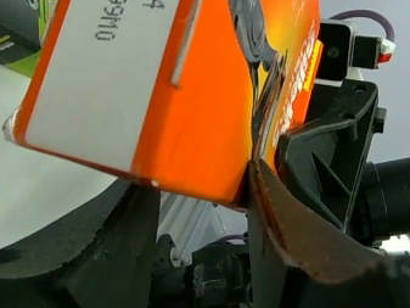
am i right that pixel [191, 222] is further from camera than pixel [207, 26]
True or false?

True

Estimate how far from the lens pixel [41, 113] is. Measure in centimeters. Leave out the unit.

9.4

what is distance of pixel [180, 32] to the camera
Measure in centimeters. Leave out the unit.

9.2

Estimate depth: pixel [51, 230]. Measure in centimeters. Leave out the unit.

9.1

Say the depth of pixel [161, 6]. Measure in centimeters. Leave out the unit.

9.3

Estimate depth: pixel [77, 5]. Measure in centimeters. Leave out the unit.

9.7

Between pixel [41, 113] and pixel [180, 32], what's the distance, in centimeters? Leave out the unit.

3.1

